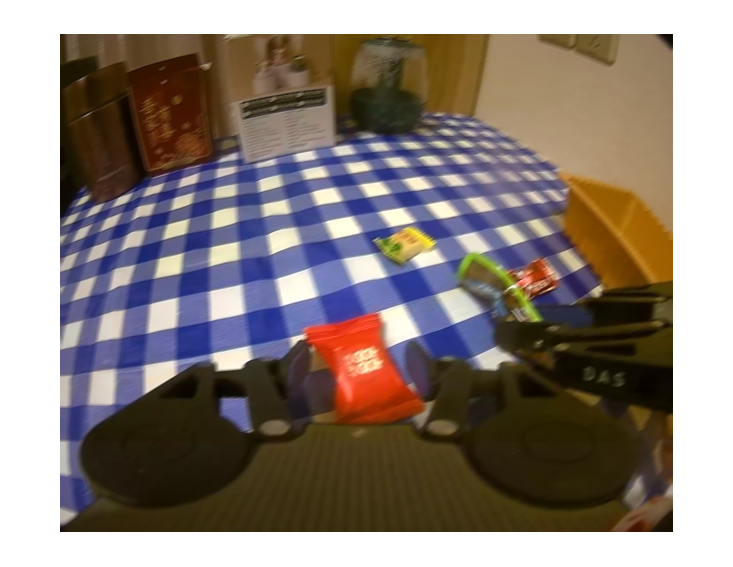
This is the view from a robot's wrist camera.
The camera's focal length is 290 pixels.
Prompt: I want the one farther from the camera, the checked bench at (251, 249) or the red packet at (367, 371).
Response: I think the checked bench.

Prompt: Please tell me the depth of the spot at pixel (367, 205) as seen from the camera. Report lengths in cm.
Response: It's 28.6cm away.

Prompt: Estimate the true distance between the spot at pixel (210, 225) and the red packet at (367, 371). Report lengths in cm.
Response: My estimate is 21.5cm.

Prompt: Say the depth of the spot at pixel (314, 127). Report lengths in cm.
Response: Looks like 35.2cm.

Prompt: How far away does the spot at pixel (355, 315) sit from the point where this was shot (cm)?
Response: It's roughly 19.5cm from the lens.

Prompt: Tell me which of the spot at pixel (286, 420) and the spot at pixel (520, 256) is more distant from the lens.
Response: Farther: the spot at pixel (520, 256)

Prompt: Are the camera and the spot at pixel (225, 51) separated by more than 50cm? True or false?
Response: False

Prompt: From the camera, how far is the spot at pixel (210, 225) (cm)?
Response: Estimated at 25.6cm.

